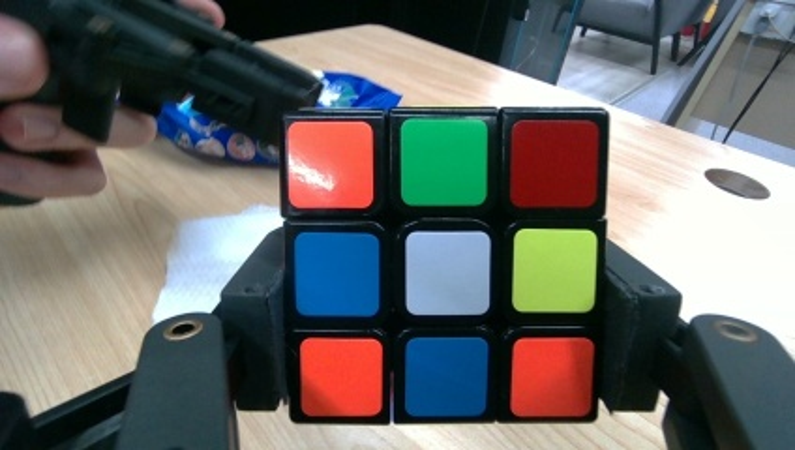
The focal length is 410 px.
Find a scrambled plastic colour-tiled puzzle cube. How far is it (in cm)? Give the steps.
Pixel: (443, 199)
Edges: (285, 265), (602, 265)
Size in pixels = 602 - 285 = 317 px
Real size ≈ 5.9 cm
Depth = focal length × real size / size in pixels = 410 × 5.9 / 317 = 7.6 cm
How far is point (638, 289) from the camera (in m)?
0.072
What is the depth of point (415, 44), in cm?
60.6
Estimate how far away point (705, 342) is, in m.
0.060
